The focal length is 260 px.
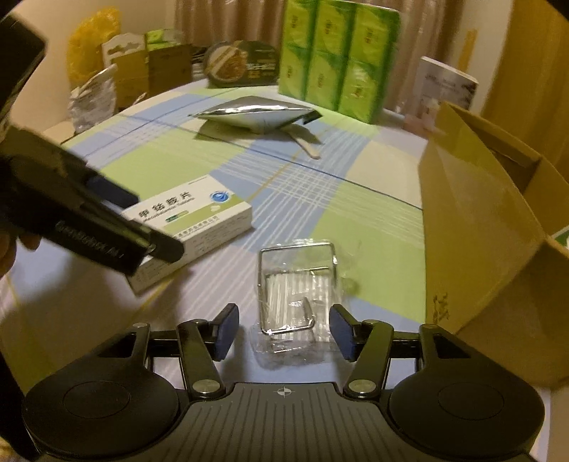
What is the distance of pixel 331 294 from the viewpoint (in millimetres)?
150

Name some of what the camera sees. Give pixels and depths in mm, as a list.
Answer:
- silver foil pouch [248,113]: 351 mm
- open cardboard box [479,231]: 143 mm

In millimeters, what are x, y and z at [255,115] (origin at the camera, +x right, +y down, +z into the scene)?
(-41, -190, 354)

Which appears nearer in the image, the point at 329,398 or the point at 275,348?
the point at 329,398

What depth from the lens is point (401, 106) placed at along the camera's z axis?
3.981ft

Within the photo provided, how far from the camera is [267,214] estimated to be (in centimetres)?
26.2

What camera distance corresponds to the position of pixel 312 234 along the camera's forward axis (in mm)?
251

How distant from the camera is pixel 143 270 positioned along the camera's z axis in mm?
173

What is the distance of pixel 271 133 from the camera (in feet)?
1.314

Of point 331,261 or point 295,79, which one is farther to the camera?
point 295,79

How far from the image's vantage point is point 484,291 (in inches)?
4.70

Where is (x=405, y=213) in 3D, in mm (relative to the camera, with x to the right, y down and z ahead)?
(149, -40, 298)

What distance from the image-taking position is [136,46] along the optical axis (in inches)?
41.47

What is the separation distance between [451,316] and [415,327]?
4.4 centimetres

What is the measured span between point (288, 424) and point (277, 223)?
0.217 meters

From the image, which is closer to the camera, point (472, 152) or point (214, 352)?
point (214, 352)

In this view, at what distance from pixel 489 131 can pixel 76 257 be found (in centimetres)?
54.6

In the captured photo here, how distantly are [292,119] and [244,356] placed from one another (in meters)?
0.334
